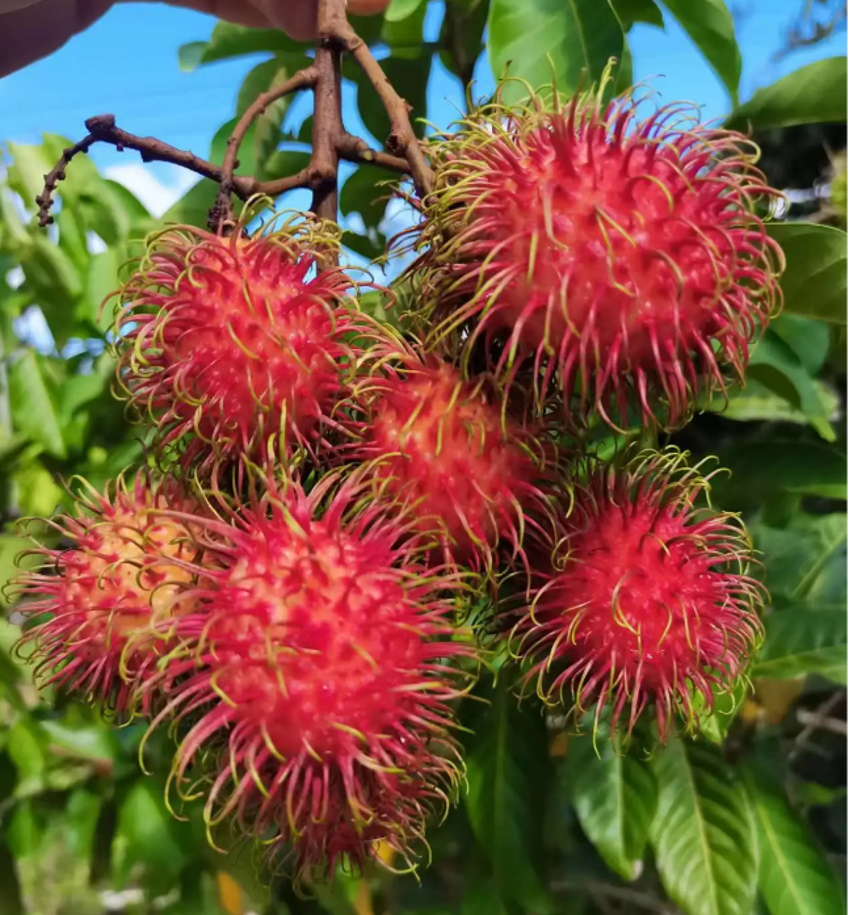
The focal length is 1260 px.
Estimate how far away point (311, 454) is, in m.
0.227
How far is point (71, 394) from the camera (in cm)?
37.6
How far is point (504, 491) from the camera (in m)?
0.222
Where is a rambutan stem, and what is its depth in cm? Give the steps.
Position in the image: (239, 134)
Opposite edges: (210, 227), (316, 62)
Size in pixels = √((316 - 210)² + (227 - 62)²) = 196 px
Actual size ≈ 3.7 cm
Depth = focal length · actual size / size in pixels = 1260 · 3.7 / 196 = 23.8 cm
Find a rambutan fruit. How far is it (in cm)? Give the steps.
Position in the image: (319, 671)
Opposite edges: (295, 482), (327, 860)
Size in pixels = √((327 - 295)² + (860 - 482)²) = 379 px
Actual size ≈ 6.3 cm
Depth = focal length · actual size / size in pixels = 1260 · 6.3 / 379 = 20.9 cm
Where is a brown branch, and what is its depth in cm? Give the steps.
Position in the image: (146, 151)
Opposite edges: (59, 159), (259, 183)
Size in pixels = √((259 - 59)² + (183 - 159)²) = 201 px
Actual size ≈ 3.8 cm
Depth = focal length · actual size / size in pixels = 1260 · 3.8 / 201 = 23.8 cm
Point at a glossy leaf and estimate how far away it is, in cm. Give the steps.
Position in the image: (508, 790)
Opposite edges: (500, 683), (518, 901)
Size in pixels = √((518 - 500)² + (901 - 683)²) = 219 px
Actual size ≈ 5.4 cm
Depth = focal length · actual size / size in pixels = 1260 · 5.4 / 219 = 31.1 cm
